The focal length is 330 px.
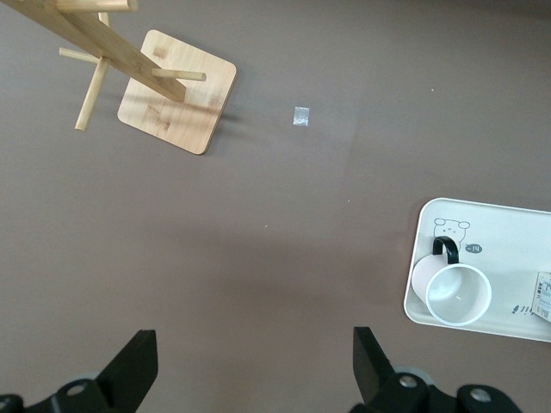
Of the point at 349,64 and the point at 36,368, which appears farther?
the point at 36,368

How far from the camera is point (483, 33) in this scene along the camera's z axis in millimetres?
522

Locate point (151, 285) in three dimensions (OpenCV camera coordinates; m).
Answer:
(-0.226, 0.133, 0.591)

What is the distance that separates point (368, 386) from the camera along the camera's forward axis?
12.4 centimetres

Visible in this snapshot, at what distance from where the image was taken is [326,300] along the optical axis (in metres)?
0.579

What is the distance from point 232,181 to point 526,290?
53.1 centimetres

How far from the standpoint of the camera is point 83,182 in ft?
1.899

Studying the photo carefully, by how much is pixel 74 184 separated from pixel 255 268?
34.9cm

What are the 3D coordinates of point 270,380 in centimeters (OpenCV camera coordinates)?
(-1.3, 30.8, 59.9)

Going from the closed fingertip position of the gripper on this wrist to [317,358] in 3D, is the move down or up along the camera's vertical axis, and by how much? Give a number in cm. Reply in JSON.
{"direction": "down", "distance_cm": 20.1}

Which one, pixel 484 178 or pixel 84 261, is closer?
pixel 484 178

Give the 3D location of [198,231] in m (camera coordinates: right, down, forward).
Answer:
(-0.138, 0.036, 0.577)

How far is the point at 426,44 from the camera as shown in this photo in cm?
52.9

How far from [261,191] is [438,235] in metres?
0.307

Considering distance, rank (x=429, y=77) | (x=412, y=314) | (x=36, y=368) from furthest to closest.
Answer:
(x=36, y=368) → (x=412, y=314) → (x=429, y=77)

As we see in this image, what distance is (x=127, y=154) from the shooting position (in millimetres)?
570

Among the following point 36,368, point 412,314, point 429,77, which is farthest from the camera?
point 36,368

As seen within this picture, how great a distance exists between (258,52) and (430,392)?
0.547 metres

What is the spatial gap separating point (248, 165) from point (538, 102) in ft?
1.566

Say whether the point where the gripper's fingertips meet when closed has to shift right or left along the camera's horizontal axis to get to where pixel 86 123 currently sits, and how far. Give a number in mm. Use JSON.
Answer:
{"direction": "left", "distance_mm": 173}

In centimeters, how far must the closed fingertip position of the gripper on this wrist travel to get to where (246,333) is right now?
45.7

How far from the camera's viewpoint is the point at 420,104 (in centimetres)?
53.8

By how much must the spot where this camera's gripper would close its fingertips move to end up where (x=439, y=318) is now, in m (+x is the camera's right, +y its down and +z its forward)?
(0.248, 0.097, 0.323)

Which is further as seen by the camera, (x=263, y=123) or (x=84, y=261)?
(x=84, y=261)

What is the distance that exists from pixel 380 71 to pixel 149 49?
1.242 ft

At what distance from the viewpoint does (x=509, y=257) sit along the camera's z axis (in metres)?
0.556

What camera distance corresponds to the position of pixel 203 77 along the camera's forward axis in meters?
0.395
